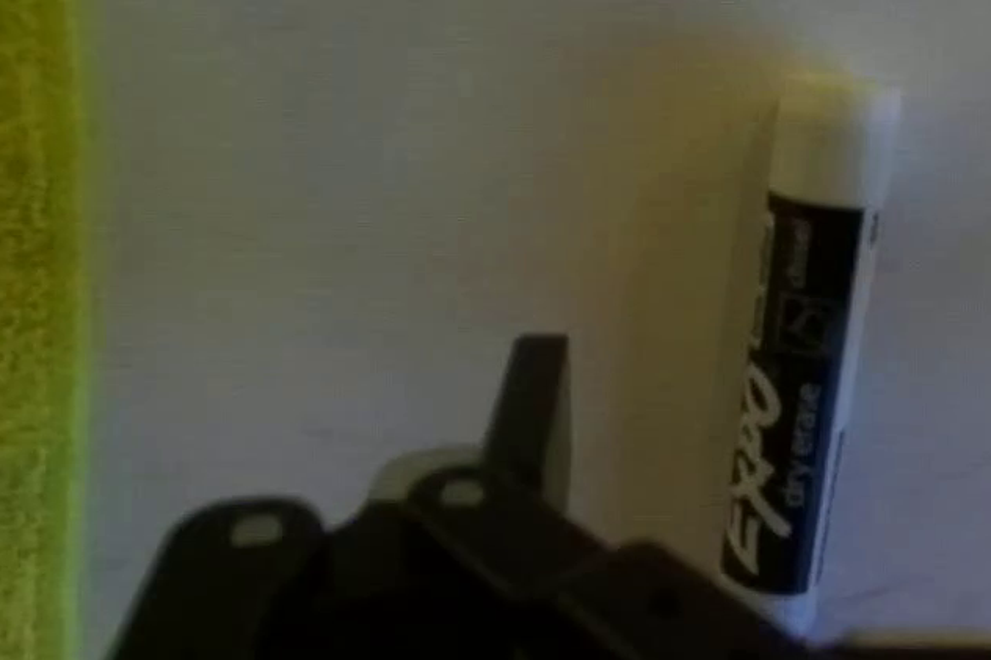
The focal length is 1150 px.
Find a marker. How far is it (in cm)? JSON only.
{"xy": [836, 110], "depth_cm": 17.5}
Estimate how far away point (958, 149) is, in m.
0.19
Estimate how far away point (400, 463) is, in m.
0.20
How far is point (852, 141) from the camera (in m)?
0.17
